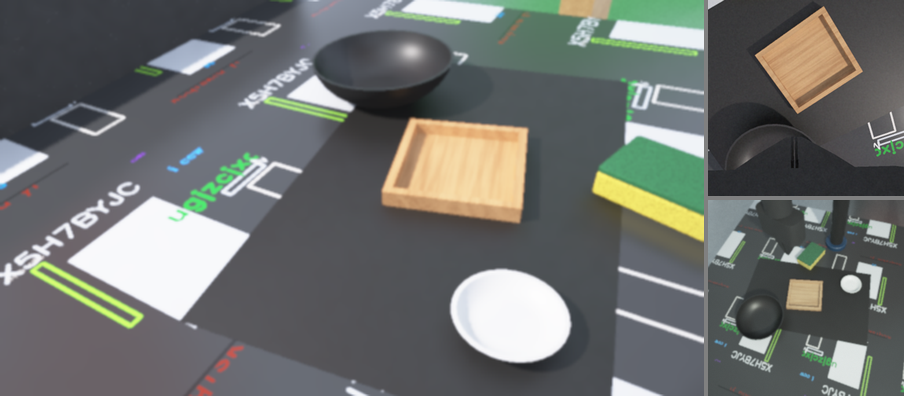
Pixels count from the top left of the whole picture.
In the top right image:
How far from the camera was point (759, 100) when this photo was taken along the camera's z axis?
0.398 m

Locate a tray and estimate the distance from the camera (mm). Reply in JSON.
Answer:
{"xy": [809, 61], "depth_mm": 383}

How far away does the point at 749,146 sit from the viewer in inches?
16.21

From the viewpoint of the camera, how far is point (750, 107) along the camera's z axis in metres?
0.400

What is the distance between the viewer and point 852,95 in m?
0.409

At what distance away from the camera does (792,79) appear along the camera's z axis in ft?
1.276

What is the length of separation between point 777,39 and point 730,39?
0.256ft

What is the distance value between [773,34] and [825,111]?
15.8 centimetres

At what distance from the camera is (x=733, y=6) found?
352mm

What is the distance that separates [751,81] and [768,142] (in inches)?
4.54

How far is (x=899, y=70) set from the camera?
1.320 feet

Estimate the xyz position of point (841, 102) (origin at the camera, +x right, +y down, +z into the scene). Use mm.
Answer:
(62, 8, 411)

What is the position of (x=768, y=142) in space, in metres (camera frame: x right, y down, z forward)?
(-0.068, 0.080, 0.418)

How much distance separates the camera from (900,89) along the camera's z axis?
412 mm
